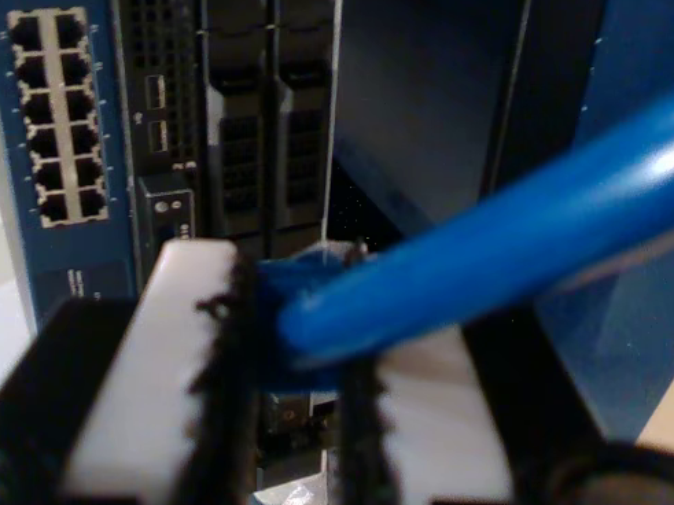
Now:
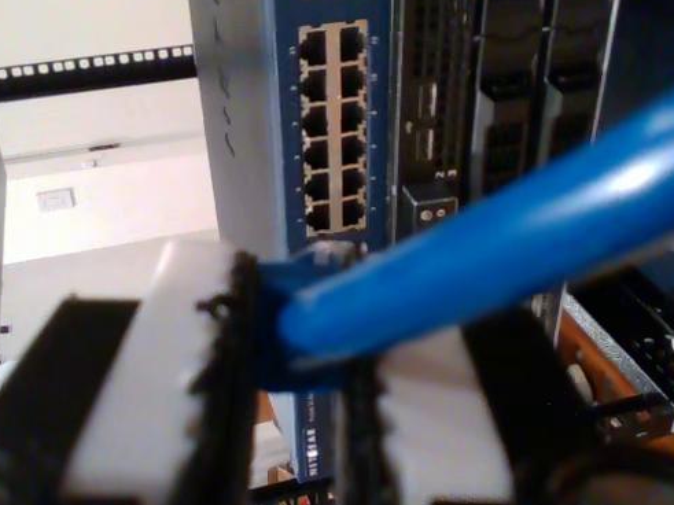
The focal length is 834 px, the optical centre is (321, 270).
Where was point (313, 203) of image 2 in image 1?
[47, 193]
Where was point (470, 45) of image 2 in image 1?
[193, 39]
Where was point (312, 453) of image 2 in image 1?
hidden
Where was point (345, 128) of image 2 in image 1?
[73, 116]
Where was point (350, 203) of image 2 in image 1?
[88, 194]
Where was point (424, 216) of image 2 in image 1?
[159, 207]
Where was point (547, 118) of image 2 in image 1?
[281, 114]
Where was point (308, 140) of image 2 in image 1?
[33, 128]
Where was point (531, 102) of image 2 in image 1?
[263, 97]
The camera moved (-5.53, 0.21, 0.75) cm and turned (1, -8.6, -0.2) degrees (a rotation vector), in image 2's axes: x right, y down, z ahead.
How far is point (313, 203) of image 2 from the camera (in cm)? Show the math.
In image 1: (47, 193)
Lens distortion: small
With the camera's turn undone = (47, 193) rotated by (-1, 8.6, 0.2) degrees = (181, 210)
Shift in x = 181 − 313 = -132 px
Pixels from centre = 181 − 321 = -140 px
Depth = (focal length × move right − pixels from centre × move ahead) / shift = (834 × (-5.53) − (-140) × 0.75) / (-132) = (-4612.02 − (-105)) / (-132) = -4507.02 / (-132) = 34.1 cm
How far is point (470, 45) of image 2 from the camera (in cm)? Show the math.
In image 1: (193, 39)
Lens distortion: small
With the camera's turn undone = (193, 39) rotated by (-1, 8.6, 0.2) degrees = (320, 57)
Shift in x = 320 − 470 = -150 px
Pixels from centre = 320 − 321 = -1 px
Depth = (focal length × move right − pixels from centre × move ahead) / shift = (834 × (-5.53) − (-1) × 0.75) / (-150) = (-4612.02 − (-0.75)) / (-150) = -4611.27 / (-150) = 30.7 cm
